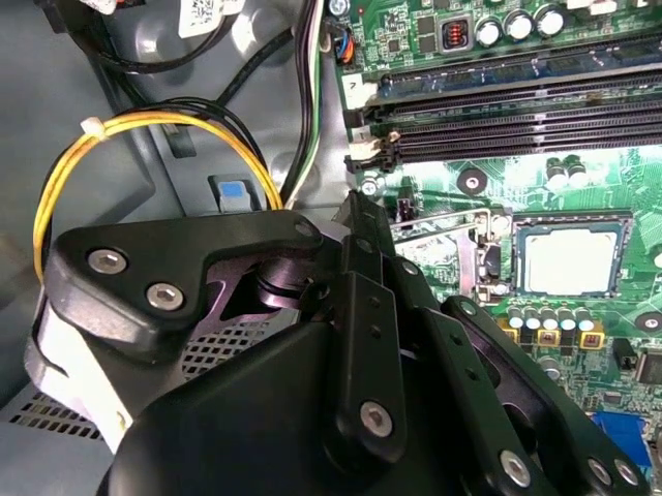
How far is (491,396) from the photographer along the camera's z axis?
3.26 inches

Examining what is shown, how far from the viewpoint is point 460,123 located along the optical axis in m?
0.154

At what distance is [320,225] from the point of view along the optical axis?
0.136 metres

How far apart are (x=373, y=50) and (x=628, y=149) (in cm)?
9.9

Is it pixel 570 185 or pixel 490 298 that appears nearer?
pixel 570 185

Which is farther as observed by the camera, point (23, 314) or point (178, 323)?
point (23, 314)

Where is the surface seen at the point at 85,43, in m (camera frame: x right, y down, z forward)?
(-0.073, -0.060, 0.120)

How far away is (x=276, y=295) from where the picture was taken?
11.5 cm

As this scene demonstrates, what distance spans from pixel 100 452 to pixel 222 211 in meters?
0.139

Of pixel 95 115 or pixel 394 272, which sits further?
pixel 95 115

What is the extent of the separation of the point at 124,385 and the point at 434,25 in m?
0.142

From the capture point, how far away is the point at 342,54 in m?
0.142

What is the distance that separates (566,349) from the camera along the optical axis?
20.6cm

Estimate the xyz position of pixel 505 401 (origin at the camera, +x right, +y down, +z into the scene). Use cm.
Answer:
(4.5, 4.1, 10.5)

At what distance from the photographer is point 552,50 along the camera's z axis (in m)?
0.131

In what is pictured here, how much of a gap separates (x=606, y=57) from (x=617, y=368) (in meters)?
0.157

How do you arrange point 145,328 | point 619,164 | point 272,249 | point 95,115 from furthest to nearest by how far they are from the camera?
point 95,115
point 619,164
point 272,249
point 145,328

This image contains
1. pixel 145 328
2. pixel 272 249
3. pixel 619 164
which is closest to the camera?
pixel 145 328

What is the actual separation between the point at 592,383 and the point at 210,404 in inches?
8.79

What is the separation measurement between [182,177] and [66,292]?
0.166 metres

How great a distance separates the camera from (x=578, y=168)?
0.492 feet

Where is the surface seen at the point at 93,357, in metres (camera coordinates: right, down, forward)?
(-0.039, 0.019, 0.068)

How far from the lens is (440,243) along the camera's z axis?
0.625 ft
